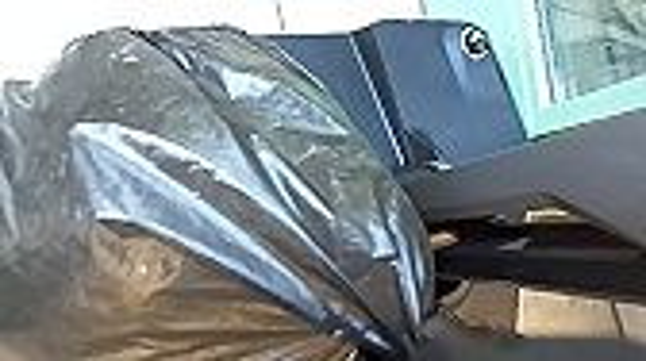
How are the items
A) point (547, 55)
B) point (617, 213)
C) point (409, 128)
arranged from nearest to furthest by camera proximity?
point (617, 213)
point (409, 128)
point (547, 55)

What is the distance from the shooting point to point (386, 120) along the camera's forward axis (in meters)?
0.542

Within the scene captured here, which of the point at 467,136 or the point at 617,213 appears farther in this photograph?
the point at 467,136

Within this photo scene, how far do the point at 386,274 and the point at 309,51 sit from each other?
1.581 feet

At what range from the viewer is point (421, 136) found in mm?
526

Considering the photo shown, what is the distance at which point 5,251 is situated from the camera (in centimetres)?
14.0

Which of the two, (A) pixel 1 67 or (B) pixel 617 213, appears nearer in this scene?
(B) pixel 617 213

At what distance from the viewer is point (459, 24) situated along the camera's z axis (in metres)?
0.591

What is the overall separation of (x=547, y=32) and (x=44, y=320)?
1.005m

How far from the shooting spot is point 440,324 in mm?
115

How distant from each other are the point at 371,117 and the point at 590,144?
400 millimetres

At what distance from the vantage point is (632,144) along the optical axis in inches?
5.62

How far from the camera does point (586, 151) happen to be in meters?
0.157

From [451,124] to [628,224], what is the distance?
0.428 meters

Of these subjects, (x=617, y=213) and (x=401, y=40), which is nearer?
(x=617, y=213)

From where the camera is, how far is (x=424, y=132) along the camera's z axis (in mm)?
530

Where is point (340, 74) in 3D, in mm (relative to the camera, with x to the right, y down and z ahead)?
(27, -167, 549)

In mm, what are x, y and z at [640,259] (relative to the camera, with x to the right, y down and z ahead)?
(137, 34, 150)

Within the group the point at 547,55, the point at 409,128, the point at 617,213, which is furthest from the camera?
the point at 547,55

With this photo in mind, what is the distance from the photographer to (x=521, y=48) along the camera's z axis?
0.819 metres

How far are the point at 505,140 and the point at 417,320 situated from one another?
541 millimetres

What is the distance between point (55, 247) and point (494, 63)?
656 mm

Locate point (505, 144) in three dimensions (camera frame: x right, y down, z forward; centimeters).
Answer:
(30.3, -6.1, 57.7)
